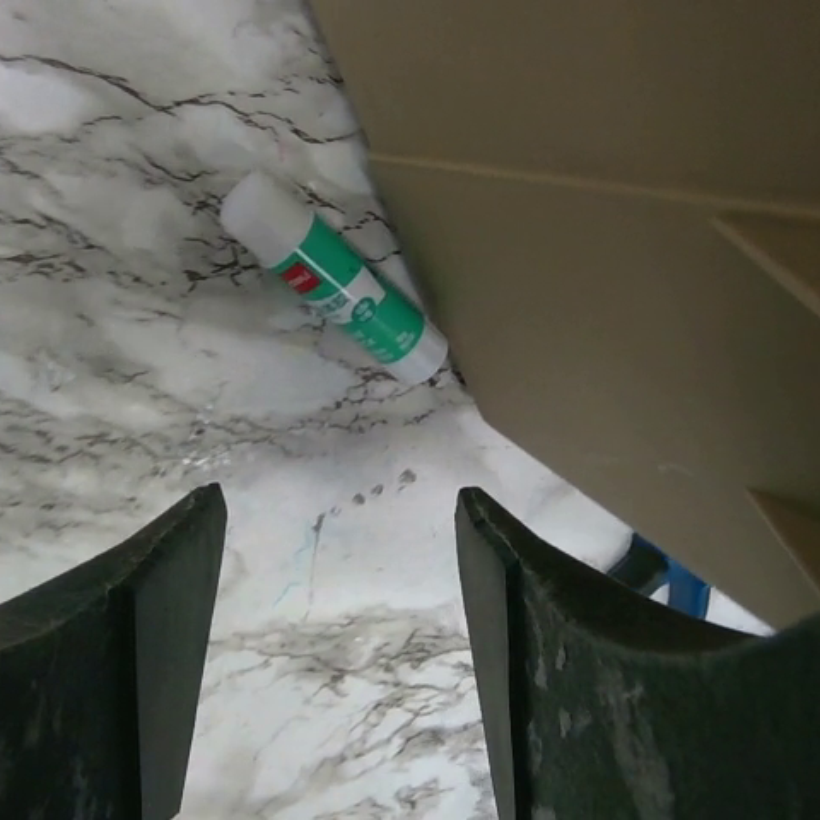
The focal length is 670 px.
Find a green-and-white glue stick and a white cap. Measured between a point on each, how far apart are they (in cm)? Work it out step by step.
Green-and-white glue stick: at (289, 240), depth ≈ 16.8 cm
White cap: at (263, 214), depth ≈ 16.7 cm
Gap in the image plane ≈ 0.9 cm
Depth gap = 16.8 - 16.7 = 0.1 cm
Distance = sqrt(gap in the image plane^2 + depth gap^2) = sqrt(0.9^2 + 0.1^2) = 0.9 cm
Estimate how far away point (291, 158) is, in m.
0.179
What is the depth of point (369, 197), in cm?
19.3
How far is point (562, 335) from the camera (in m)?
0.143
